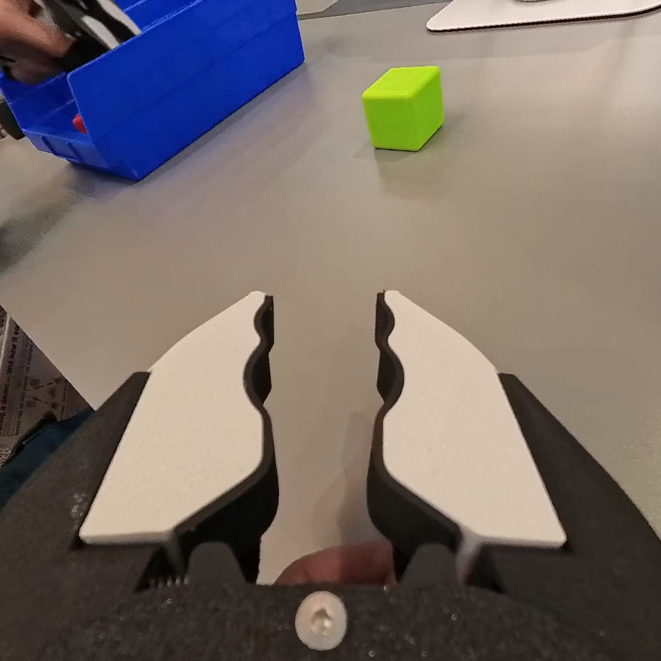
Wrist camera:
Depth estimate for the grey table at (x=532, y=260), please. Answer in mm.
Roughly 209 millimeters
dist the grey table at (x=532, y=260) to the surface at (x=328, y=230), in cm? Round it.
Roughly 12 centimeters
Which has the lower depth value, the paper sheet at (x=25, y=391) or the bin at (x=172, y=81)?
The bin
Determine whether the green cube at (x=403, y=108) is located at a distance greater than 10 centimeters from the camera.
Yes
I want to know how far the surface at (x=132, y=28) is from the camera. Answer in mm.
Roughly 450 millimeters
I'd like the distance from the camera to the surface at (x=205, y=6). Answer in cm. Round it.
Roughly 40 centimeters
